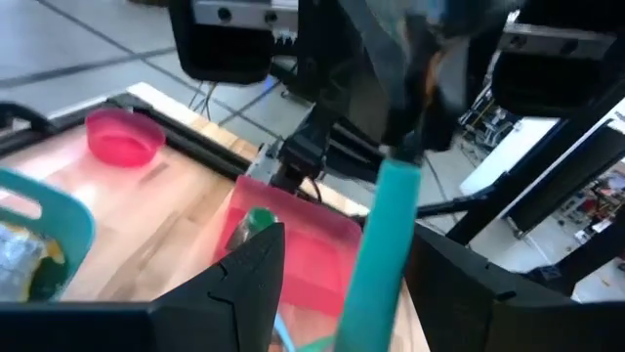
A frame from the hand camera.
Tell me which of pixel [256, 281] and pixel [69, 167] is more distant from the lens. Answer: Pixel [69, 167].
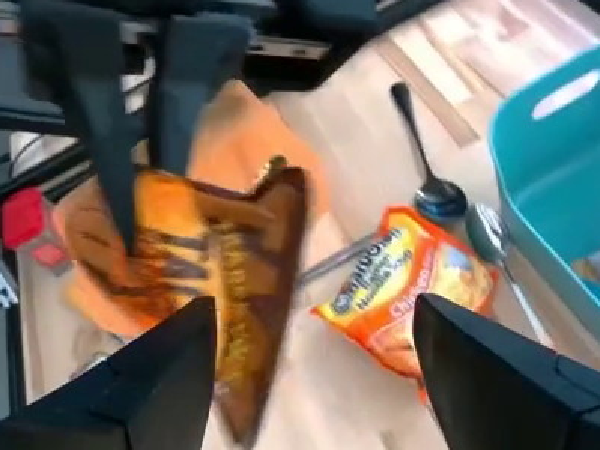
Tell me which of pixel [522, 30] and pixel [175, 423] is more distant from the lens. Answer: Pixel [522, 30].
